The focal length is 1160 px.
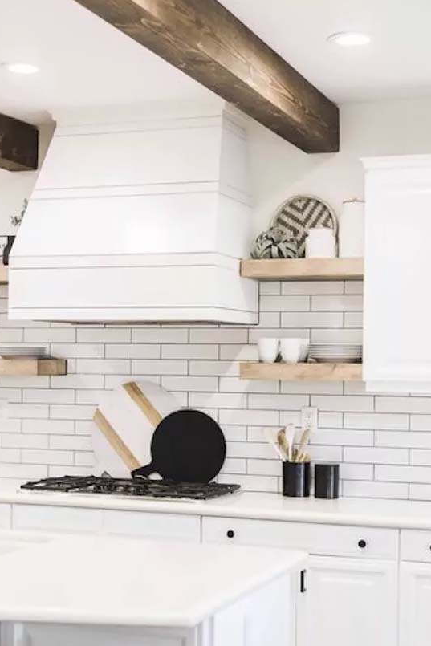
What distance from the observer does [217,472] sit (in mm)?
5682

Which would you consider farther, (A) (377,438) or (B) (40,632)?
(A) (377,438)

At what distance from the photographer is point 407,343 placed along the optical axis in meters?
5.02

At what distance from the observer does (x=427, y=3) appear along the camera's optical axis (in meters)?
3.99

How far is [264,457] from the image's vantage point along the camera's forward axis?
5619 mm

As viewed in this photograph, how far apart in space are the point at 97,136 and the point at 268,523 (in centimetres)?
203

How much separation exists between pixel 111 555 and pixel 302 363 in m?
2.02

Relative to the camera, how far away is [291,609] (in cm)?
492

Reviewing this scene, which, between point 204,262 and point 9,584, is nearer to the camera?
point 9,584

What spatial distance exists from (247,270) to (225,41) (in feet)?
5.18

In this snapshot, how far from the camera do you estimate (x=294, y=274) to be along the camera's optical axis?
5.33 metres

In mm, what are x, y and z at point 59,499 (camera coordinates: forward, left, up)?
(5278, 708, -803)

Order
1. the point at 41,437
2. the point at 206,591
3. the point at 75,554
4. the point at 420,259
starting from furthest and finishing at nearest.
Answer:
the point at 41,437 → the point at 420,259 → the point at 75,554 → the point at 206,591

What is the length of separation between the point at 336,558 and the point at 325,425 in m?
0.83

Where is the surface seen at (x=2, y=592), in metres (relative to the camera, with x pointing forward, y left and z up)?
(2.91, 0.53, -0.68)

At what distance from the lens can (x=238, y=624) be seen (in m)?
3.09

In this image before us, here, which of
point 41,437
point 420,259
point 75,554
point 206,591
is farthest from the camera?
point 41,437

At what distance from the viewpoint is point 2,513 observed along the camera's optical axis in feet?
17.6

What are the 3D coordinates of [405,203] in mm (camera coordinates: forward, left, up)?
(5048, -822, 516)

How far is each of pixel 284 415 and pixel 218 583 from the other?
255 centimetres

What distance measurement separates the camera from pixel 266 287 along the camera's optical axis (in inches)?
223

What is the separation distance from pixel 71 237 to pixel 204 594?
2.88 m

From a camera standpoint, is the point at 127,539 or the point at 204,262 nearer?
the point at 127,539
